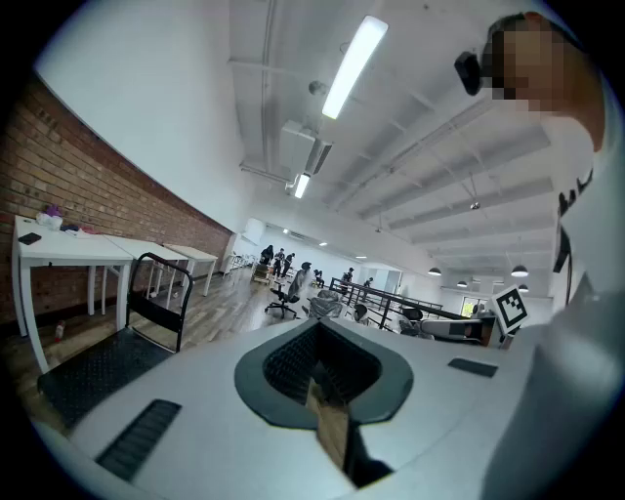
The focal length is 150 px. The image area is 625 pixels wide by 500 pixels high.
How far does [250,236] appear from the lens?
5.089 metres

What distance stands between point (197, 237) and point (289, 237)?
3305mm

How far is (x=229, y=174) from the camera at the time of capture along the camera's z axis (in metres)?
2.499

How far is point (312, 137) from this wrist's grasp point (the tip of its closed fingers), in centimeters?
229.7

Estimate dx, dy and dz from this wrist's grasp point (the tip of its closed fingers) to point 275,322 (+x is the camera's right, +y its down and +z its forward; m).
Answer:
(-0.696, 1.218, 2.228)

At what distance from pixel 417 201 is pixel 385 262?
2383mm

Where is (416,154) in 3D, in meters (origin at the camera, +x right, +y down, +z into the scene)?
(1.703, -1.600, 1.970)

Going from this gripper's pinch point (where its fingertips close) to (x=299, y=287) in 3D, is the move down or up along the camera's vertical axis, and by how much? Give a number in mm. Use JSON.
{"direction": "down", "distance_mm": 710}

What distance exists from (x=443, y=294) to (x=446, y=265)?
152.0 cm

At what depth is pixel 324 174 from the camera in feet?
11.185

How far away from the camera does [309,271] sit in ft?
9.654

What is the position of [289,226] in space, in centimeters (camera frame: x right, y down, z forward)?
(-85.7, -74.3, 471.6)

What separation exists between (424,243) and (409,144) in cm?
411.4

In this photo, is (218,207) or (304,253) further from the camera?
(304,253)

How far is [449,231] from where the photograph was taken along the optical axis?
404.6cm

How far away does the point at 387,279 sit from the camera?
5.227m

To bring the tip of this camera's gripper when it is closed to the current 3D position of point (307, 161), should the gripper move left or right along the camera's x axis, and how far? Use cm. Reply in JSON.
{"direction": "left", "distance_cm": 15.5}

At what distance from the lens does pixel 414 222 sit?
413.7 cm

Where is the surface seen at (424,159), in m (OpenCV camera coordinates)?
(2.037, -1.683, 2.162)

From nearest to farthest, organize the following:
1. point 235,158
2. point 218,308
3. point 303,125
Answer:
point 303,125, point 218,308, point 235,158

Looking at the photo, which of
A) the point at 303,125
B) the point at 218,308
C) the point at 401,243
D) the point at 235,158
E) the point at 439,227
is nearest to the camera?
the point at 303,125

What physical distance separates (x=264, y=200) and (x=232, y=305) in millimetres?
3431

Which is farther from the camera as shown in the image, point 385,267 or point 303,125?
point 385,267

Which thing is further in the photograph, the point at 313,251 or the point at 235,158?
the point at 313,251

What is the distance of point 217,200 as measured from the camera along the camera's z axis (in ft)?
8.113

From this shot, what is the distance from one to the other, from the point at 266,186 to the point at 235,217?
5.088 feet

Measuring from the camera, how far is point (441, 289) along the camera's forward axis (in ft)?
16.395
